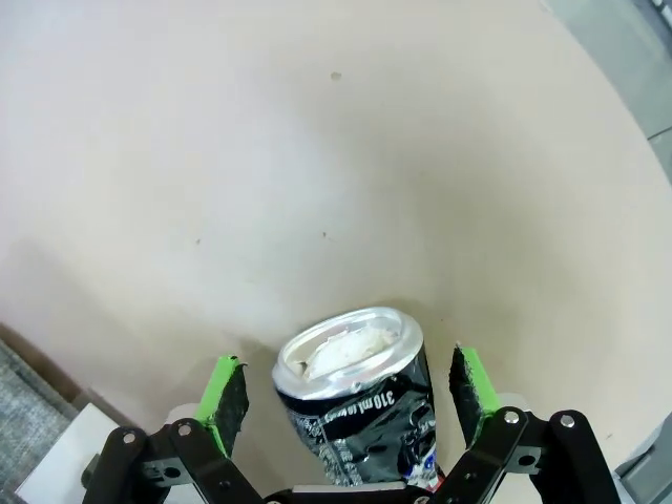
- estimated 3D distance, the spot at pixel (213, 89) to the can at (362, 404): 13.4 cm
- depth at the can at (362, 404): 11.8 cm
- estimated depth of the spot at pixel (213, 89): 14.1 cm
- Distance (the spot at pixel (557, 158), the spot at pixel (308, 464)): 19.9 cm
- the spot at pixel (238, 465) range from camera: 18.9 cm
